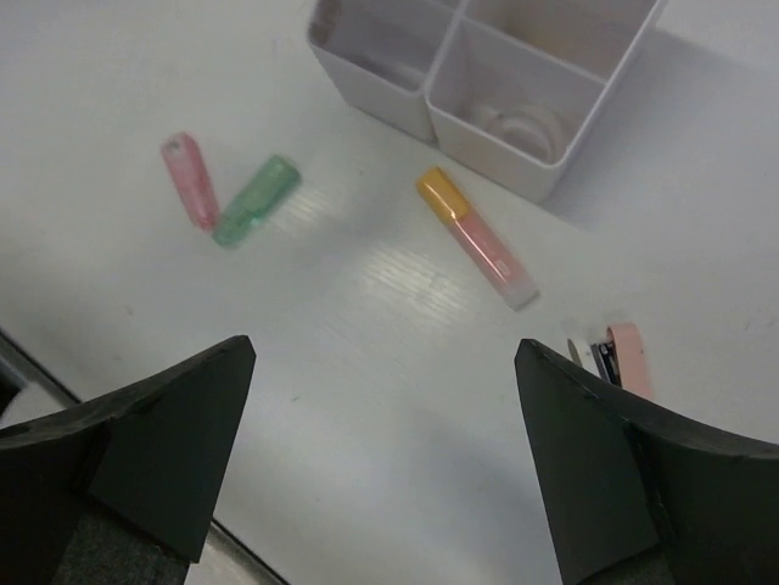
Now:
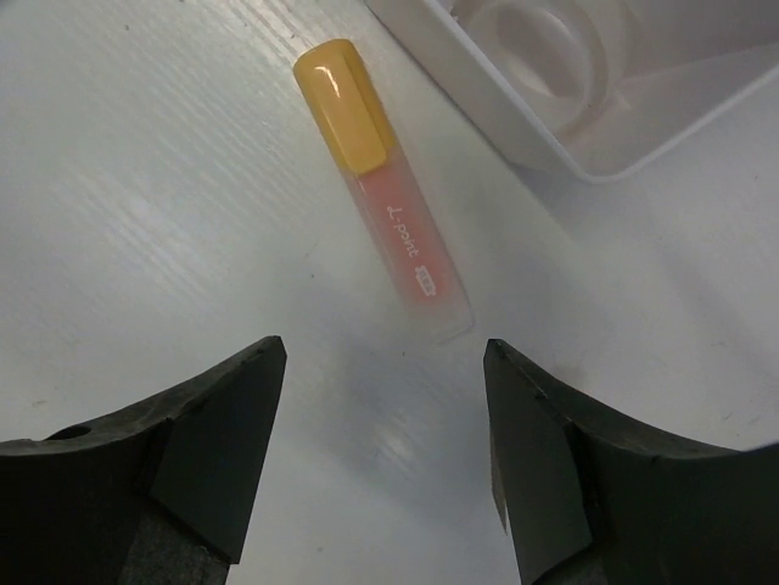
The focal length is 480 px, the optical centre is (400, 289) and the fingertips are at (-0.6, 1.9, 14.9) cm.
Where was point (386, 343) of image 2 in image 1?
[489, 317]
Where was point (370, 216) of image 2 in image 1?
[465, 241]
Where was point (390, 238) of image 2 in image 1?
[478, 249]
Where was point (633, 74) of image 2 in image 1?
[570, 137]
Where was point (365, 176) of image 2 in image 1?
[460, 219]
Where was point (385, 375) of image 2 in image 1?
[494, 339]
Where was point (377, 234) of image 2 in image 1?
[471, 250]
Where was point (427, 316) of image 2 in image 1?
[510, 290]
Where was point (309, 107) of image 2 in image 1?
[424, 199]
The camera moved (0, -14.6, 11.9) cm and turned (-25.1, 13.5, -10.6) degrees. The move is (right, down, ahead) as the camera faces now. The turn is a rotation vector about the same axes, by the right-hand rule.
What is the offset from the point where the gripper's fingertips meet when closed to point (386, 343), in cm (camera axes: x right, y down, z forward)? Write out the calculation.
In image 1: (489, 317)
Lens distortion: small
Corrected for the turn = (489, 317) rotated by (25.1, -13.5, 10.6) degrees = (389, 105)
Parallax in y = 105 - 343 = -238 px
Pixels from centre = 105 - 289 = -184 px
Depth = (focal length * move down - pixels from centre * move ahead) / parallax = (480 * (-14.6) - (-184) * 11.9) / (-238) = (-7008 - (-2189.6)) / (-238) = -4818.4 / (-238) = 20.2 cm
Right of the camera = (x - centre x) * depth / focal length = (386 - 400) * 20.2 / 480 = -0.6 cm
Down from the camera = (y - centre y) * depth / focal length = (343 - 289) * 20.2 / 480 = 2.3 cm
Offset = (right, down, depth) - fingertips = (-0.6, 2.3, 20.2) - (-0.6, 1.9, 14.9) = (0.0, 0.4, 5.3) cm
If I closed now, would that point be between the fingertips? no
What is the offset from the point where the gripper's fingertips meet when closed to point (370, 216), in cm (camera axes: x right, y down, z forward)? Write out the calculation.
In image 1: (465, 241)
Lens distortion: small
Corrected for the turn = (465, 241) rotated by (25.1, -13.5, 10.6) degrees = (382, 9)
Parallax in y = 9 - 216 = -207 px
Pixels from centre = 9 - 289 = -280 px
Depth = (focal length * move down - pixels from centre * move ahead) / parallax = (480 * (-14.6) - (-280) * 11.9) / (-207) = (-7008 - (-3332)) / (-207) = -3676 / (-207) = 17.8 cm
Right of the camera = (x - centre x) * depth / focal length = (370 - 400) * 17.8 / 480 = -1.1 cm
Down from the camera = (y - centre y) * depth / focal length = (216 - 289) * 17.8 / 480 = -2.7 cm
Offset = (right, down, depth) - fingertips = (-1.1, -2.7, 17.8) - (-0.6, 1.9, 14.9) = (-0.5, -4.6, 2.9) cm
If I closed now, would that point be between the fingertips? no
